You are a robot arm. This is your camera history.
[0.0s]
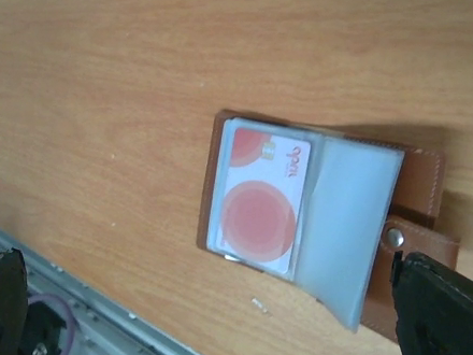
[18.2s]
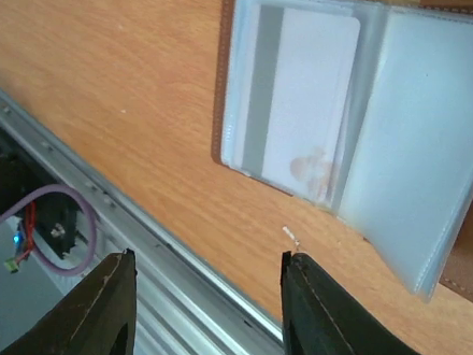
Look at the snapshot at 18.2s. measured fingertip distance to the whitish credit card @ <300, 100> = 117 mm.
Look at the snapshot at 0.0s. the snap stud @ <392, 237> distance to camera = 215 mm.
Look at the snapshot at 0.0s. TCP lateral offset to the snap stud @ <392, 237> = 94 mm right.
